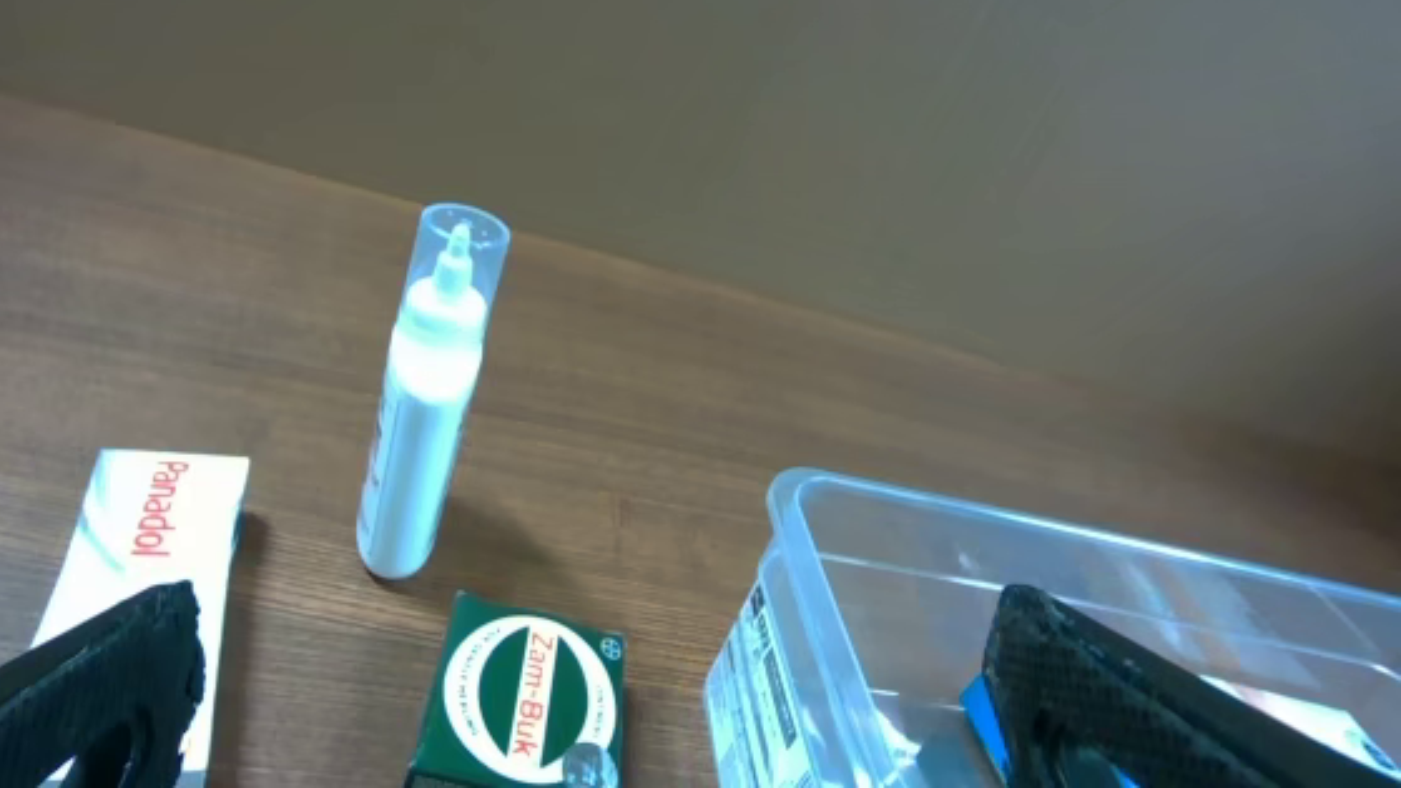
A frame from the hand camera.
**If this photo were flipped top-to-bottom, on which side would the bottle at (460, 247) appear, right or left?**
Left.

**Because of the bottle at (460, 247), which side of the frame is the risky lane, right or left?**
Left.

